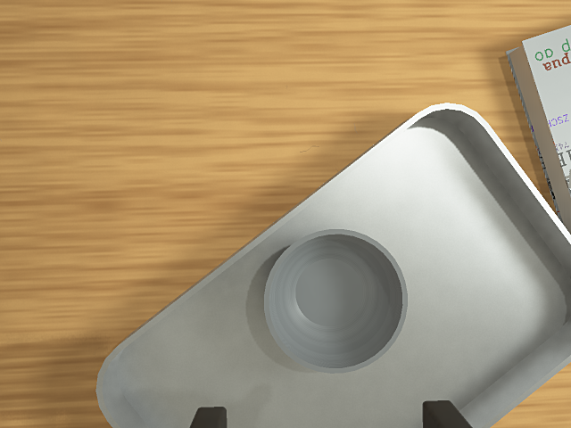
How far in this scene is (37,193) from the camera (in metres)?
0.277

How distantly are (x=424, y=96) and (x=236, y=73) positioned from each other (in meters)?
0.124

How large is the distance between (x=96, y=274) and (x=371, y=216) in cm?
18.1

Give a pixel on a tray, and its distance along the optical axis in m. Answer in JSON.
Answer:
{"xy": [454, 271], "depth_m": 0.289}

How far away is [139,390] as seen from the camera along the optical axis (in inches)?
10.98

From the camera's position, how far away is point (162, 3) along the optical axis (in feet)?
0.915

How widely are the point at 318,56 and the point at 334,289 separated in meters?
0.151

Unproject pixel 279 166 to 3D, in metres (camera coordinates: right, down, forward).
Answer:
(-0.004, -0.031, 0.285)

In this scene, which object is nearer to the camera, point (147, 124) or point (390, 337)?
point (390, 337)

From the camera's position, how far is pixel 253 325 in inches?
11.11

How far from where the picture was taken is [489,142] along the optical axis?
0.268 metres

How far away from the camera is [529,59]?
273 mm

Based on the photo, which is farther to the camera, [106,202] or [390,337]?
[106,202]

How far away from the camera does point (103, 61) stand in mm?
278

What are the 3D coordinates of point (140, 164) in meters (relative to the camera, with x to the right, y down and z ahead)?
(-0.093, -0.032, 0.280)

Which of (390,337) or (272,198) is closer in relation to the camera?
(390,337)

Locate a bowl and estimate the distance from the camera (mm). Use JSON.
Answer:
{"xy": [335, 300], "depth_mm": 281}

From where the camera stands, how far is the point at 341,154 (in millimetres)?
287
